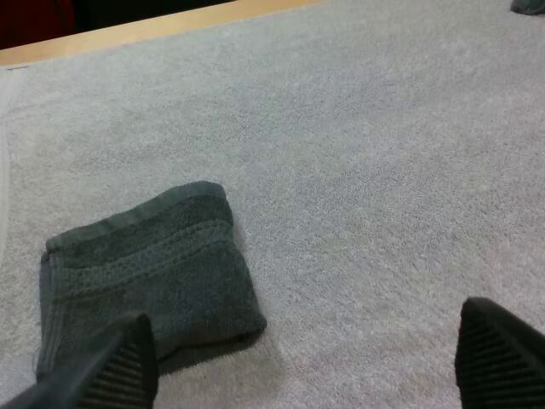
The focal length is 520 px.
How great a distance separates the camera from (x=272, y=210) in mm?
414

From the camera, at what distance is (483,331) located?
0.294 ft

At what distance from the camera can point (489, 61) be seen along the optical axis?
510mm

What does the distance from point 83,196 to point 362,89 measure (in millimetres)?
275

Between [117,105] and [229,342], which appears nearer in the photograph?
[229,342]

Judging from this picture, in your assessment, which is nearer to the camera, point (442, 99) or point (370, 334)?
point (370, 334)

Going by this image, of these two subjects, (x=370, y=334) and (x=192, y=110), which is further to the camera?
(x=192, y=110)

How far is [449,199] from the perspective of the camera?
1.320ft

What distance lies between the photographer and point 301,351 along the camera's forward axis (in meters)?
0.331

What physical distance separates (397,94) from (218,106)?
173 mm

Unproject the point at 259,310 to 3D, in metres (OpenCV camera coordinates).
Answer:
(-0.016, 0.063, 0.338)

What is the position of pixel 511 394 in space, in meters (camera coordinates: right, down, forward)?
(0.036, 0.028, 0.082)

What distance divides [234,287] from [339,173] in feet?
0.485

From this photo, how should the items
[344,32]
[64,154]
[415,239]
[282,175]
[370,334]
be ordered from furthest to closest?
[344,32] > [64,154] > [282,175] > [415,239] > [370,334]

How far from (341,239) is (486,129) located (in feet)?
0.565

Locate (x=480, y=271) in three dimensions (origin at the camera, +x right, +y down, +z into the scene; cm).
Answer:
(13.5, 3.9, 35.7)

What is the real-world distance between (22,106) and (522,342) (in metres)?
0.577

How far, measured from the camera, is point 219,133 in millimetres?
484

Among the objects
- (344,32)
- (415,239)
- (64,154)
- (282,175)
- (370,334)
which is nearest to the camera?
(370,334)

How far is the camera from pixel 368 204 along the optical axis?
40.8 cm

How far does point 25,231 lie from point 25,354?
11.5 cm

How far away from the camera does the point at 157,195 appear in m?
0.409

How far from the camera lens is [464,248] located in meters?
0.371
